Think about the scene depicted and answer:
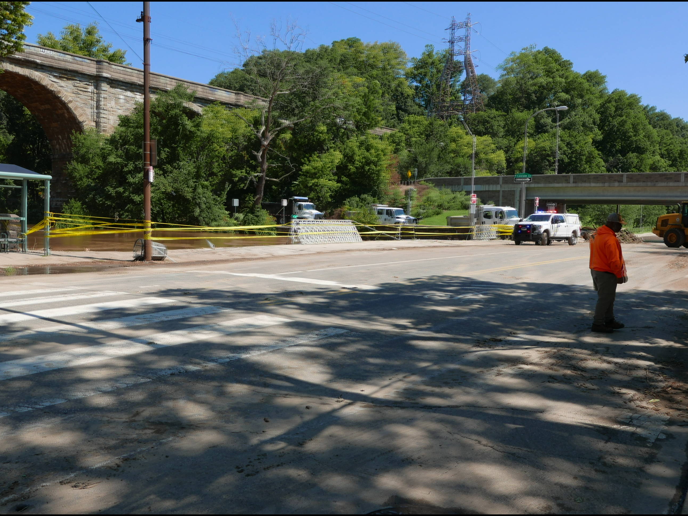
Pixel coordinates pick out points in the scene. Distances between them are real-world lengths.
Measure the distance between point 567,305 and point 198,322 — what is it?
7.11 metres

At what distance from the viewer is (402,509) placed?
12.4ft

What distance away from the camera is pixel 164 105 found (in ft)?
136

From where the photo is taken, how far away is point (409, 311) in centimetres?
1101

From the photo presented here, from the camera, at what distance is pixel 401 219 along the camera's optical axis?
4890 centimetres

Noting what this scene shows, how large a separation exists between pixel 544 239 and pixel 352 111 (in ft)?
73.0

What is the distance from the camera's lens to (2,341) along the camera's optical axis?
7702 mm

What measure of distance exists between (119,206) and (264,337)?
36.2m

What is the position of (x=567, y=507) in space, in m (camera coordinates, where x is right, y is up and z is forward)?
(1.35, -1.51, 3.87)

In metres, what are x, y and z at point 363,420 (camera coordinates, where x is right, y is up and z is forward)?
(0.17, -1.36, 5.35)

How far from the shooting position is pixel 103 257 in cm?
2107

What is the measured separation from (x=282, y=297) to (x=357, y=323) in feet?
9.42

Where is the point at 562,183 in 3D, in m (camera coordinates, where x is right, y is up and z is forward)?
(20.95, 7.14, 61.37)

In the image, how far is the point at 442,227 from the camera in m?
41.8

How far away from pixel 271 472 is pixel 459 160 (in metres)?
73.1

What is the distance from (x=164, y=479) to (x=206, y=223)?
38.9 meters

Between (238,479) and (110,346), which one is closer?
(238,479)

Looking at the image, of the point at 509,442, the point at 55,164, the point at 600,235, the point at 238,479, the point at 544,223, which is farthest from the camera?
the point at 55,164

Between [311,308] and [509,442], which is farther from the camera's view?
[311,308]

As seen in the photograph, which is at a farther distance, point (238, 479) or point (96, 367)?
point (96, 367)

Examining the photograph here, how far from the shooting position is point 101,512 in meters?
3.68

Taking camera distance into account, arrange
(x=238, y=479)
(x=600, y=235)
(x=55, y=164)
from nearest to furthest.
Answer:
1. (x=238, y=479)
2. (x=600, y=235)
3. (x=55, y=164)

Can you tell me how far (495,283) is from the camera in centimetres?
1551
